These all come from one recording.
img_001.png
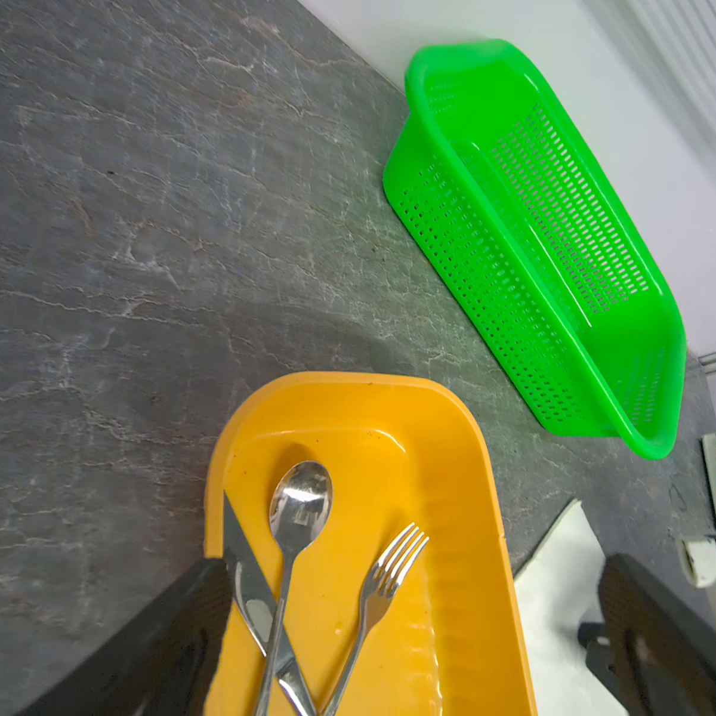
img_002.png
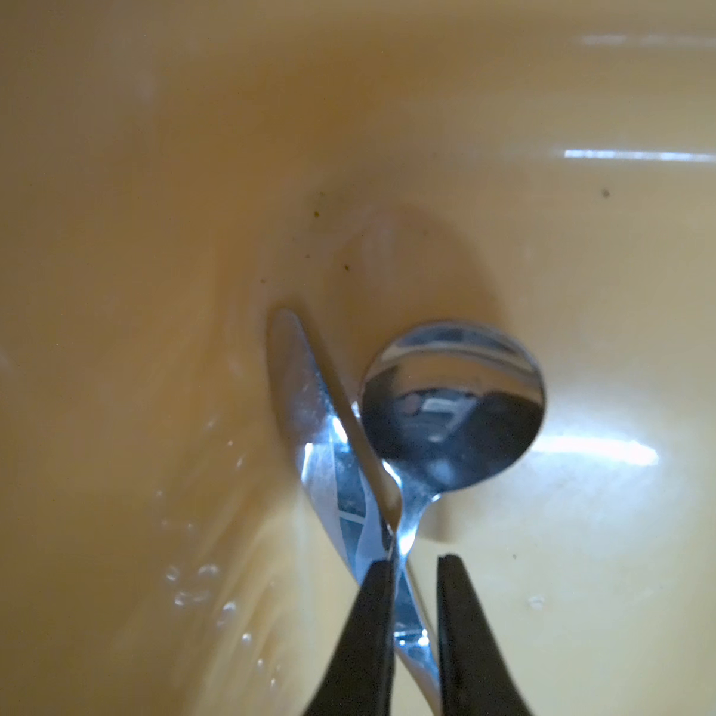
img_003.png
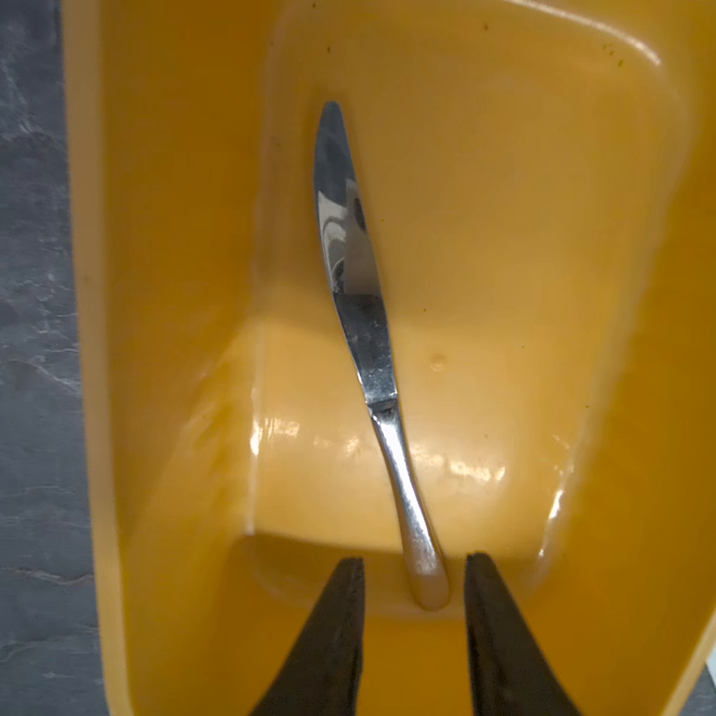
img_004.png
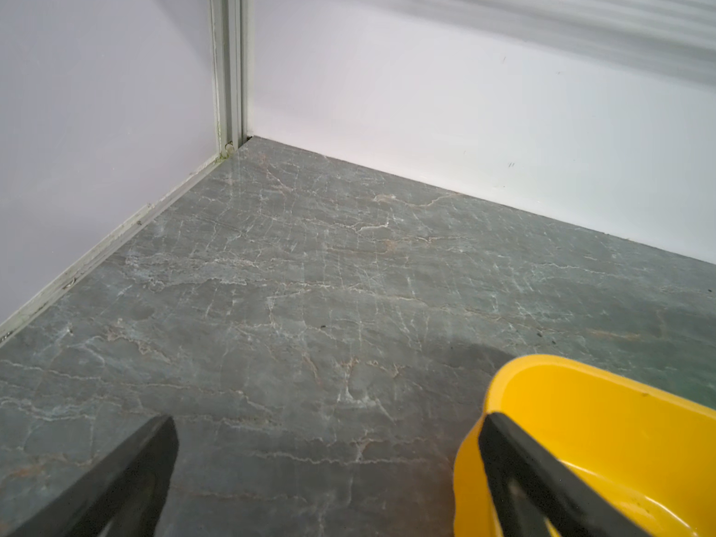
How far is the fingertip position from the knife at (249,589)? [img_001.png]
About 15.3cm.
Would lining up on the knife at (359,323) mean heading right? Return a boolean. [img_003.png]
false
